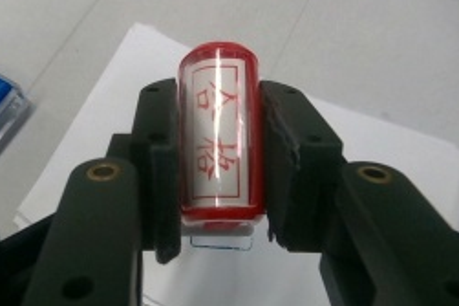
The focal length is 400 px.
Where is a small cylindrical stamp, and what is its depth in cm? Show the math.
Location: (220, 156)
Opposite edges: (218, 42), (223, 229)
Size in pixels = sqrt((223 - 218)^2 + (229 - 42)^2) = 187 px
Physical size: about 4.9 cm
Depth = focal length * physical size / size in pixels = 400 * 4.9 / 187 = 10.5 cm
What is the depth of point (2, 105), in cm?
15.8
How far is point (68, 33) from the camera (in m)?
0.186
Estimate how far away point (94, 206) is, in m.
0.070
